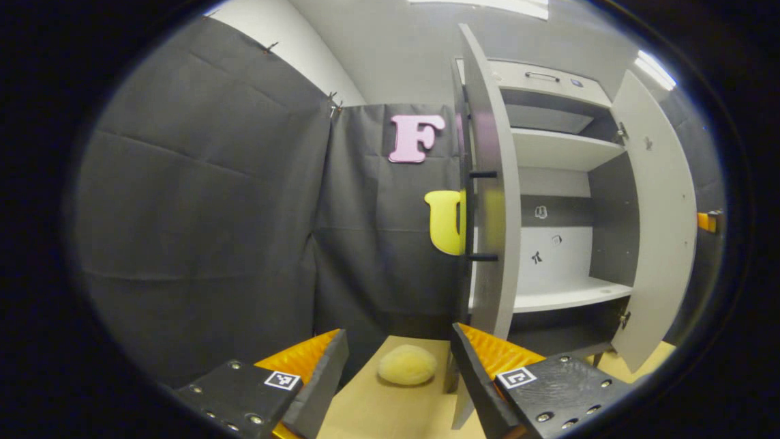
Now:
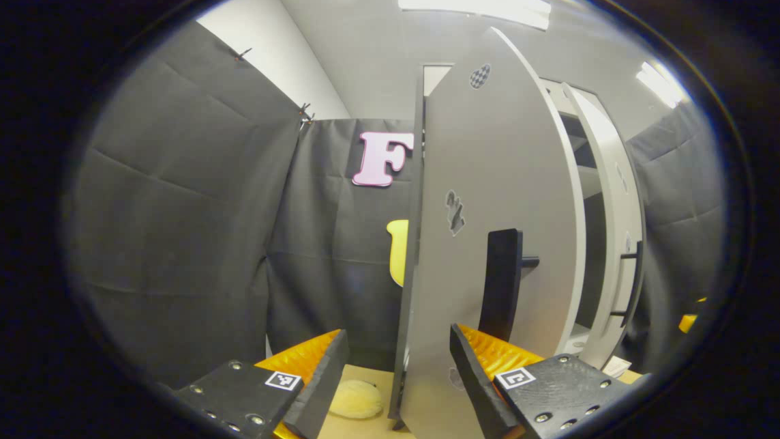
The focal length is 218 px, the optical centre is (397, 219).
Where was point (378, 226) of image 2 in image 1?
[416, 197]
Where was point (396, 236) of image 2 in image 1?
[434, 206]
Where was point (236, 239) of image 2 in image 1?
[284, 216]
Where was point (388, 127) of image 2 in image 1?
[415, 110]
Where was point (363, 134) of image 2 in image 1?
[394, 117]
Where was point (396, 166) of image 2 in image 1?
[427, 144]
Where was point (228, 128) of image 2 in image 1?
[268, 115]
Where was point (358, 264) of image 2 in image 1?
[401, 233]
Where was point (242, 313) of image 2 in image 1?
[290, 289]
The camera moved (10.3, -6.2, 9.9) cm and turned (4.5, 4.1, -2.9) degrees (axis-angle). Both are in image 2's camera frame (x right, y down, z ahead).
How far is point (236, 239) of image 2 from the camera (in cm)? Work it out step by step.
Same point in image 1: (284, 216)
Lens distortion: too large to triangulate
Depth ~ 67.6 cm
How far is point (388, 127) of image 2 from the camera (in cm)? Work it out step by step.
Same point in image 1: (415, 110)
Lens distortion: too large to triangulate
Depth ~ 106.7 cm
